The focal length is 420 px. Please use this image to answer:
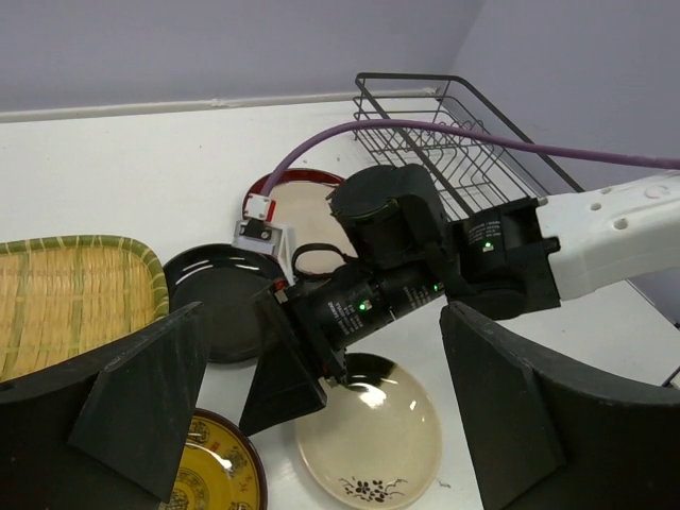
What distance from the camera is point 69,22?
52.0 cm

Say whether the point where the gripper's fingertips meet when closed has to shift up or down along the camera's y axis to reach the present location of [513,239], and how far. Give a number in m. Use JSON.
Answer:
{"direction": "up", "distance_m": 0.032}

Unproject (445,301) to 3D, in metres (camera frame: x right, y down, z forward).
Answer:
(0.137, 0.053, 0.553)

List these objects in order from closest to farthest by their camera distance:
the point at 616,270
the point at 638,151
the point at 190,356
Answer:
the point at 190,356 → the point at 616,270 → the point at 638,151

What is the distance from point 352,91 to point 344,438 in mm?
692

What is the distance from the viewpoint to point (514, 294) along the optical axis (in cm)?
29.5

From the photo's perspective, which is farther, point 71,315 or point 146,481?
point 71,315

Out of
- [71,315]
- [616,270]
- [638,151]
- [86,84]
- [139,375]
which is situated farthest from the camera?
[638,151]

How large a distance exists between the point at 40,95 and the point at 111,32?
131 millimetres

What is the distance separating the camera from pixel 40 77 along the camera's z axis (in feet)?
1.805

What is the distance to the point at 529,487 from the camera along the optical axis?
82mm

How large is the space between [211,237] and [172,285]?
3.47 inches

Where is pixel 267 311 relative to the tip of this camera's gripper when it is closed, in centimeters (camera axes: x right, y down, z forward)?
(-5.0, 2.1, 15.5)

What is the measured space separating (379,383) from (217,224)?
0.275 m

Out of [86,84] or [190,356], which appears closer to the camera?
[190,356]

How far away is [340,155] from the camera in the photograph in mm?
694

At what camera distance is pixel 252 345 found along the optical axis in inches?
16.89

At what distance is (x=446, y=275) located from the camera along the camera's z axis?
293 mm

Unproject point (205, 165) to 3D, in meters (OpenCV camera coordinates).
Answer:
(-0.193, -0.135, 0.582)

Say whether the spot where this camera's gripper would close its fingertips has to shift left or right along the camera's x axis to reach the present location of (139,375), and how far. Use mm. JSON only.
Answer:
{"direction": "left", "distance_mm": 42}

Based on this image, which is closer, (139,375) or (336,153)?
(139,375)

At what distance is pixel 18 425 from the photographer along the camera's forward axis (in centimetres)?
6.1

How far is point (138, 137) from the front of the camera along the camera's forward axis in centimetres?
57.9

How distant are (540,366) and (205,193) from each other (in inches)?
20.69

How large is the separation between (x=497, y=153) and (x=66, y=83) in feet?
2.598

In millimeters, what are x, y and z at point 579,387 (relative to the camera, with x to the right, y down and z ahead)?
(41, 22, 71)

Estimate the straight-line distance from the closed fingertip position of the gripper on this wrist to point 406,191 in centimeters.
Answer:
13.6
